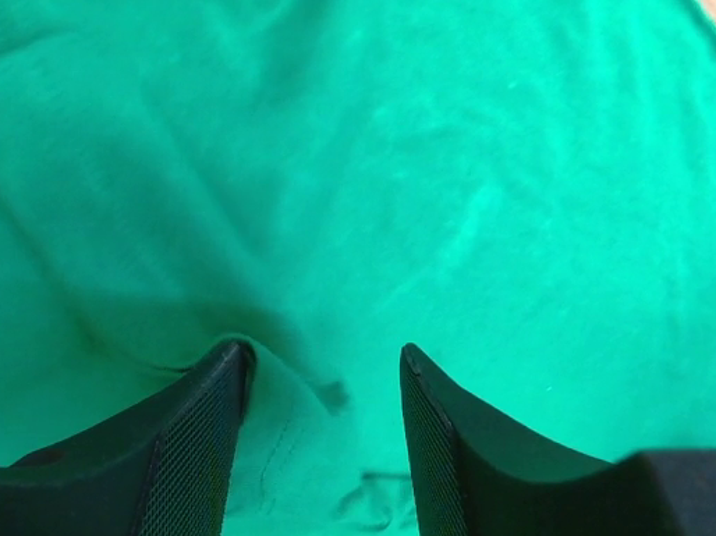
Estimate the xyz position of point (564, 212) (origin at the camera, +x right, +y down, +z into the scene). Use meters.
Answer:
(0.099, -0.027, 0.265)

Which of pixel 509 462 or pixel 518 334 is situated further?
pixel 518 334

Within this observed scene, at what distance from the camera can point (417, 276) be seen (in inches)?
8.52

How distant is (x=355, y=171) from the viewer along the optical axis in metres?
0.192

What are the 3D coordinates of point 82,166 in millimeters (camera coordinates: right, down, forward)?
(-71, -26, 138)

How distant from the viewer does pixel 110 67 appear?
13.8 cm

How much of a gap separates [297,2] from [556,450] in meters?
0.145

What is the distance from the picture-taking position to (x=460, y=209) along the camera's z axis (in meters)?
0.224

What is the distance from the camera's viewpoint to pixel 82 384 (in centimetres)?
14.8

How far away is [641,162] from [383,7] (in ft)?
0.604

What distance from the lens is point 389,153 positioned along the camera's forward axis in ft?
0.655

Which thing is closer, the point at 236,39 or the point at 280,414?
the point at 236,39

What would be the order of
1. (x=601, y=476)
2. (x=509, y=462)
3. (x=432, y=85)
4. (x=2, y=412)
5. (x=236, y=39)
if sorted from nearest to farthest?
(x=601, y=476), (x=509, y=462), (x=2, y=412), (x=236, y=39), (x=432, y=85)

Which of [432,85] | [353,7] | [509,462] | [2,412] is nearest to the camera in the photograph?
[509,462]

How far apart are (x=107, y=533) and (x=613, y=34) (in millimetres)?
292

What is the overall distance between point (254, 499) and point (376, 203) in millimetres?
112

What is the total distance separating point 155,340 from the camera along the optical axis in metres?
0.154

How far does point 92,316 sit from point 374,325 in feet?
0.328

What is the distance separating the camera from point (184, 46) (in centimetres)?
14.9

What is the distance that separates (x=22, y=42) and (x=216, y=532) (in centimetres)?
12.1

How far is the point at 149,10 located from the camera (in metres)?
0.142

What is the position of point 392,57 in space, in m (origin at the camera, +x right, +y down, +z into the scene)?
(0.012, -0.073, 0.193)

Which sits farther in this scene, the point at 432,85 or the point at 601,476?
the point at 432,85
